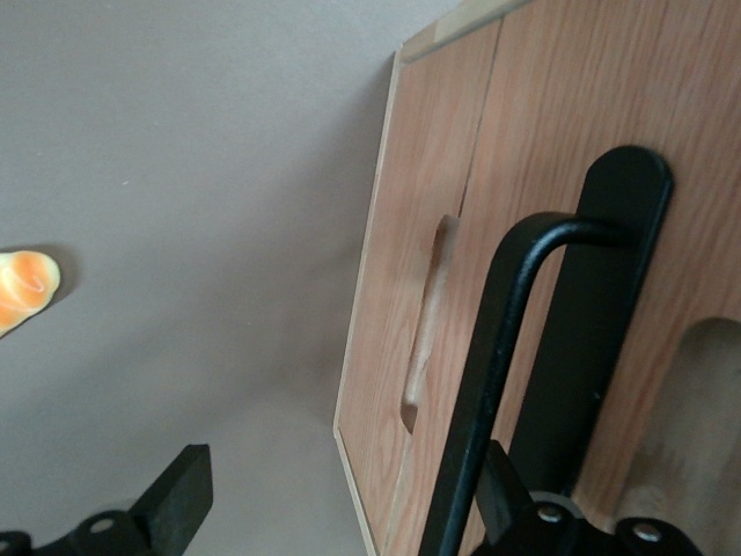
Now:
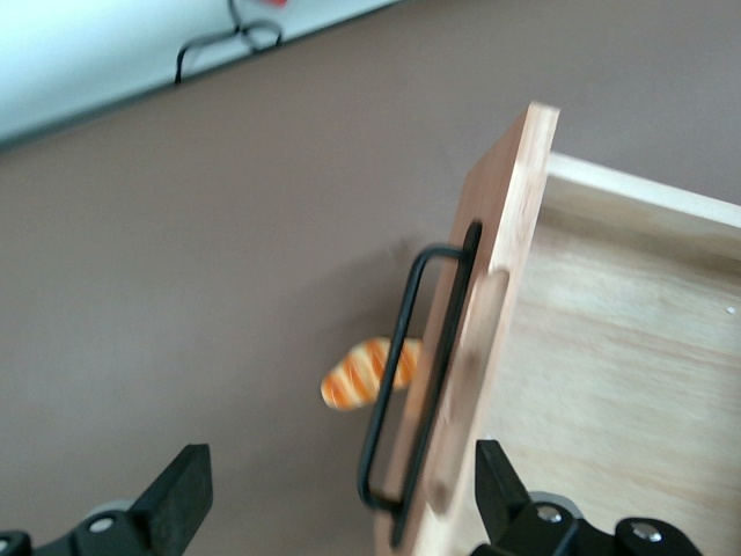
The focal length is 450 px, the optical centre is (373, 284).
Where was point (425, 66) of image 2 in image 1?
out of view
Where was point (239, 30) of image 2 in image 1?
out of view
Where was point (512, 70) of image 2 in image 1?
out of view
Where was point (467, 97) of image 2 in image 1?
out of view
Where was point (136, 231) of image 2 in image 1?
out of view
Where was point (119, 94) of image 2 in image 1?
out of view
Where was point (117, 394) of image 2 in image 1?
out of view
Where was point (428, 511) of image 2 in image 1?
moved
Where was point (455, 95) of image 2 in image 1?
out of view
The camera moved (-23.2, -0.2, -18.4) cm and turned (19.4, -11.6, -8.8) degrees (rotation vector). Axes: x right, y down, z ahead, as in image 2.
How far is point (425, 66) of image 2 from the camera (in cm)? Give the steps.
Same point in image 1: out of view, so can't triangulate
Depth ~ 54.7 cm
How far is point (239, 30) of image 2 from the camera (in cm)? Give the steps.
Same point in image 1: out of view, so can't triangulate
Depth ~ 53.0 cm
